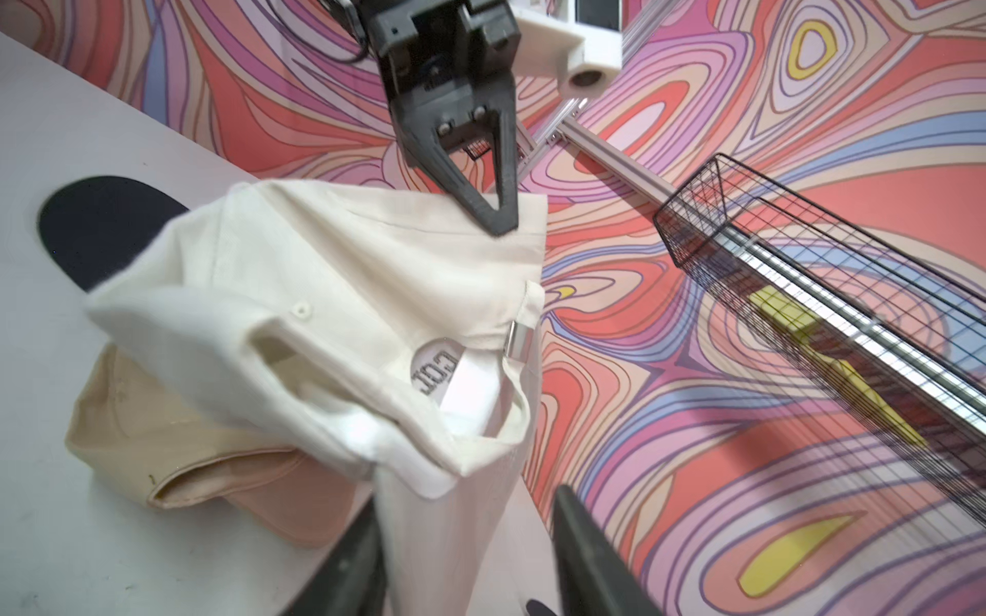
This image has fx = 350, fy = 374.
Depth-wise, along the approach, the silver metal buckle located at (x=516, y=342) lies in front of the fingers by 10.7 cm.
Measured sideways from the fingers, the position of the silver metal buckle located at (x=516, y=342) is 2.1 cm to the right.
